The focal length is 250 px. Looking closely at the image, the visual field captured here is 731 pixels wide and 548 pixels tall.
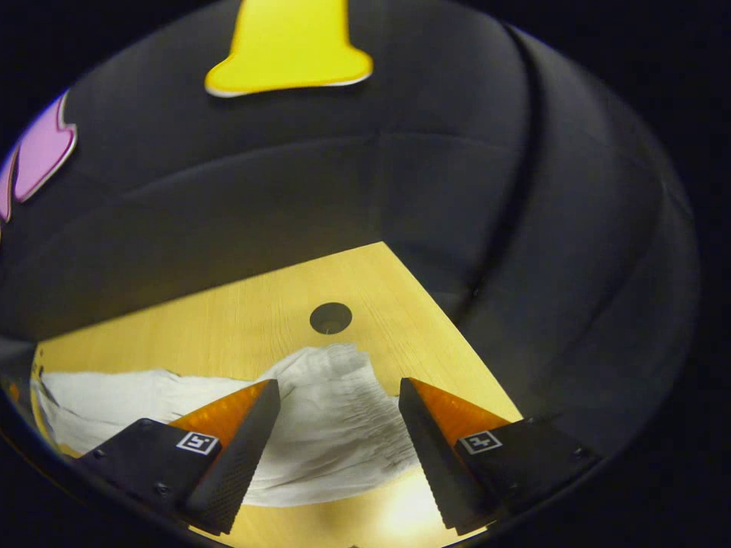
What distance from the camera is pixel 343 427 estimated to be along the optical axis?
0.170 metres

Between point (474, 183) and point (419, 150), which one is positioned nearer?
point (419, 150)

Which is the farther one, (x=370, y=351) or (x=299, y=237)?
(x=299, y=237)

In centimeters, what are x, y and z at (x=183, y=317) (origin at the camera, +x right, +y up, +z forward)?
(-26.9, -7.3, 28.5)

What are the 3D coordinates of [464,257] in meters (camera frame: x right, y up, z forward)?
(0.205, 0.039, 0.475)

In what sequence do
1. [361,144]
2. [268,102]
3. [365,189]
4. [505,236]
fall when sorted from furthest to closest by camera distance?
[505,236] > [365,189] > [361,144] > [268,102]

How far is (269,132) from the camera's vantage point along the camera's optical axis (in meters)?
0.219

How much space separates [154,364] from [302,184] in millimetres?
348

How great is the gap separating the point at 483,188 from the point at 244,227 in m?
0.441

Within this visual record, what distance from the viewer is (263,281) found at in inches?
13.82

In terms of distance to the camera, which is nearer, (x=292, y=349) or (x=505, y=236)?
(x=292, y=349)

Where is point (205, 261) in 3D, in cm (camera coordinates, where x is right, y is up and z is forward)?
(-24.0, 2.3, 31.1)

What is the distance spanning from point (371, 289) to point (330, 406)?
179 millimetres

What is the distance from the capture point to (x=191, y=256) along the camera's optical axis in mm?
293

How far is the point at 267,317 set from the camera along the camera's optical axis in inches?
11.27

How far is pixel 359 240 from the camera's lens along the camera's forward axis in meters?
0.412

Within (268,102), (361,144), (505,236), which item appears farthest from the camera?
(505,236)

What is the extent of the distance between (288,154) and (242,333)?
257 mm

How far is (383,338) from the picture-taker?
10.02 inches

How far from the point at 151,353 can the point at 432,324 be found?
378 millimetres

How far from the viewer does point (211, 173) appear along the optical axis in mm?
222

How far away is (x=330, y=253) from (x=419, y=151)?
24.0cm

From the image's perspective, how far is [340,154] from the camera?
11.15 inches
